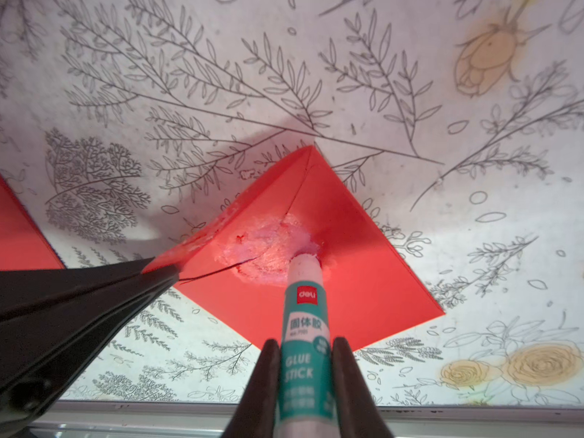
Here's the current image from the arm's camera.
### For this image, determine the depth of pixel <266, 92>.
Estimated at 9 cm.

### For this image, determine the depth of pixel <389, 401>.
Estimated at 21 cm.

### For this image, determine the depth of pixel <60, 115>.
Estimated at 10 cm.

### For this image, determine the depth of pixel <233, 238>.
Estimated at 12 cm.

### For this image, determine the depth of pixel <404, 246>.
Estimated at 13 cm.

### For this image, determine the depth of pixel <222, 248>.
Estimated at 13 cm.

